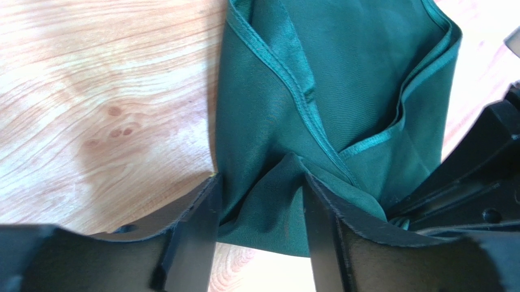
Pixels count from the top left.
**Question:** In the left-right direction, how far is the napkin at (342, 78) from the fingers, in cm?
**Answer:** Right: 5.8 centimeters

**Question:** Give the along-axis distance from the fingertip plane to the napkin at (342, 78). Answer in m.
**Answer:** 0.083 meters

